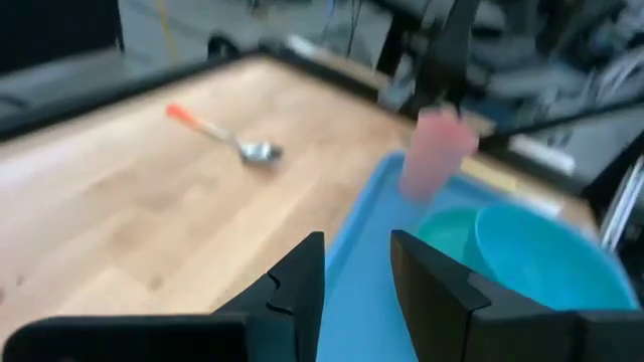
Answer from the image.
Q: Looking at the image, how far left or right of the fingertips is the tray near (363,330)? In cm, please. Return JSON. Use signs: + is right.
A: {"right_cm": 2.6}
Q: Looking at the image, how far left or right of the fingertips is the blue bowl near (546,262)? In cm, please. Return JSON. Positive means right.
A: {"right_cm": 24.1}
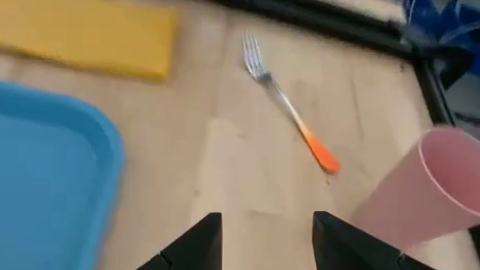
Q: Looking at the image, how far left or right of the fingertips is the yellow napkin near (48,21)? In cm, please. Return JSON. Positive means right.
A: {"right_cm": -20.7}
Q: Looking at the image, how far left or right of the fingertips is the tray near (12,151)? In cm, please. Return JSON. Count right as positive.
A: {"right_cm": -19.2}
